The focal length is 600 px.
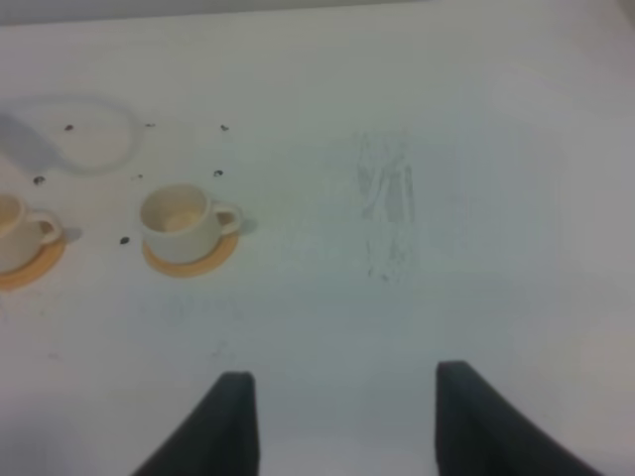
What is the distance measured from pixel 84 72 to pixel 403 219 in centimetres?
39.2

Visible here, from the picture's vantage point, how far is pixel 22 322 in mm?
431

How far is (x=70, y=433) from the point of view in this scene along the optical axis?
370 millimetres

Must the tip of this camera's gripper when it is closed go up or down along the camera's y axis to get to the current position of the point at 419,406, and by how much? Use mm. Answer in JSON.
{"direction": "down", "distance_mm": 68}

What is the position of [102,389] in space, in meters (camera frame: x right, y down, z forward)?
(-0.137, 0.095, 0.389)

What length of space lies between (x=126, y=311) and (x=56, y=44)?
16.00 inches

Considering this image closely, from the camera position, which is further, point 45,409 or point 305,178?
point 305,178

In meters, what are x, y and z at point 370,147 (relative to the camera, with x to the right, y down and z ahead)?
(0.048, -0.083, 0.523)

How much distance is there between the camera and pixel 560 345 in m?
0.380

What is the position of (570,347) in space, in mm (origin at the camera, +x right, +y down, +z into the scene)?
(160, 66, 379)

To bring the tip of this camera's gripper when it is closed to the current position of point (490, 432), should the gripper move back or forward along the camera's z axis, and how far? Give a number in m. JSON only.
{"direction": "back", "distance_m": 0.032}

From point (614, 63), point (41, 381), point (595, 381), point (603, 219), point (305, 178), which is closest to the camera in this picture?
point (595, 381)

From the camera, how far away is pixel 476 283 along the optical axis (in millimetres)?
417

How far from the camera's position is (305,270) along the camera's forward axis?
0.439 m

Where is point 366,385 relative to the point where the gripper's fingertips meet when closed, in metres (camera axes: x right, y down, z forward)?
(0.027, 0.058, 0.254)

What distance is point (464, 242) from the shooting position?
17.43 inches

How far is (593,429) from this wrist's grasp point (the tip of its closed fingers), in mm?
281

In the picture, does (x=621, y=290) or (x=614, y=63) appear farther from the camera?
(x=614, y=63)

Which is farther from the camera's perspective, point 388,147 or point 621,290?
point 388,147

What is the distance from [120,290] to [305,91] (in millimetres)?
268

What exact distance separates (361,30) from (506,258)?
338 millimetres

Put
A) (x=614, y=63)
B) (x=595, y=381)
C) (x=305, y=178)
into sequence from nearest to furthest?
(x=595, y=381) → (x=305, y=178) → (x=614, y=63)

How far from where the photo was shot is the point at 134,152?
54.5 cm

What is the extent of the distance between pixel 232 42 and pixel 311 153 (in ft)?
0.693

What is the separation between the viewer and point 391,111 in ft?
1.815

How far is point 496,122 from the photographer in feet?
1.738

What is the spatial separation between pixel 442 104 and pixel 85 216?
1.078 ft
